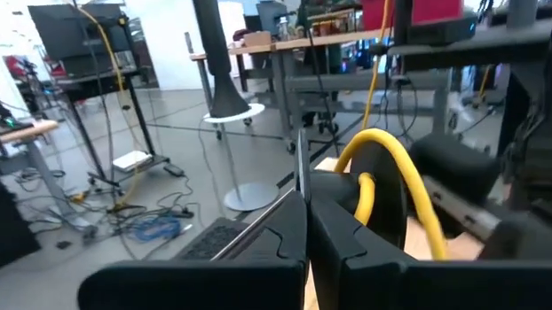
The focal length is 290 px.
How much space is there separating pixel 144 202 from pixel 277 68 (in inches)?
60.45

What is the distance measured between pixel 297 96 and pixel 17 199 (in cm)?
221.3

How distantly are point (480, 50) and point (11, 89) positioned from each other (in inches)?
170.91

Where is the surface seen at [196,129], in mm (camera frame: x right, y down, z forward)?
(-1080, -343, 3915)

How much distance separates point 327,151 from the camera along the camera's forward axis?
2.62 m

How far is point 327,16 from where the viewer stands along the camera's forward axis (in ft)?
7.06

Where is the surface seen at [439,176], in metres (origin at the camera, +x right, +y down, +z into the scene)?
(0.093, 0.012, 0.161)

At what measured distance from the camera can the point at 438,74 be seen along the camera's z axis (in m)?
1.76

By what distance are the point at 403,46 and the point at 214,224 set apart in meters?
0.73

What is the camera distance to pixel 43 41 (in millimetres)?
1969

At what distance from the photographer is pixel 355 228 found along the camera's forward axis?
0.07 metres

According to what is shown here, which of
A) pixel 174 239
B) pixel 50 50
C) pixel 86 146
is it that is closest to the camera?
pixel 174 239

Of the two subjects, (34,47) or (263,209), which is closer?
(263,209)

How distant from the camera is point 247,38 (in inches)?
103.01

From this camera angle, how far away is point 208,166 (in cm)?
275.9

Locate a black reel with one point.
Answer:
(386, 198)

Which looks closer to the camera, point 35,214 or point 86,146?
point 35,214

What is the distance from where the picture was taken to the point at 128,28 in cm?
225.9
